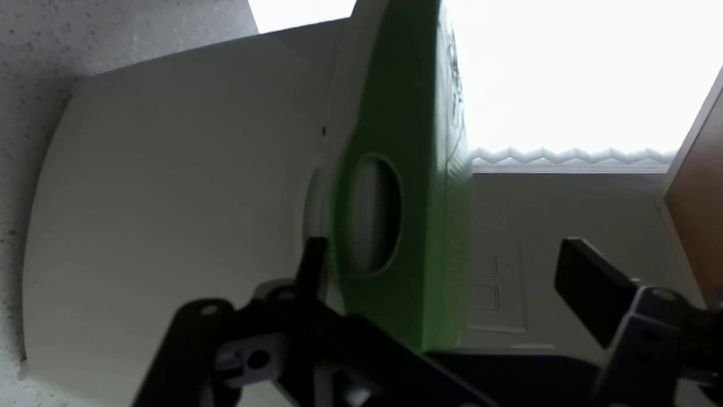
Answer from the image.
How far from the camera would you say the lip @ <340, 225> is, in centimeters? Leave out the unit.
15.7

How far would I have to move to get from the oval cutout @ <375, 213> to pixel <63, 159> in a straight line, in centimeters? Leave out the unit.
18.7

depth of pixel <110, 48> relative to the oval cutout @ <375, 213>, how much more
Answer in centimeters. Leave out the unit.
13.0

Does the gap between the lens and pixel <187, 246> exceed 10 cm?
yes

